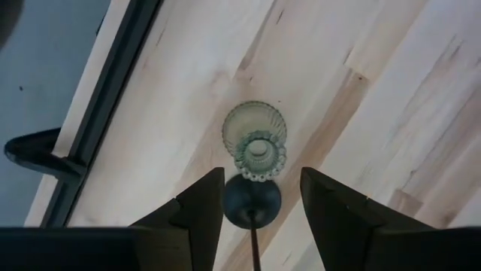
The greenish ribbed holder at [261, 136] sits 73 mm from the gripper's fingertips.
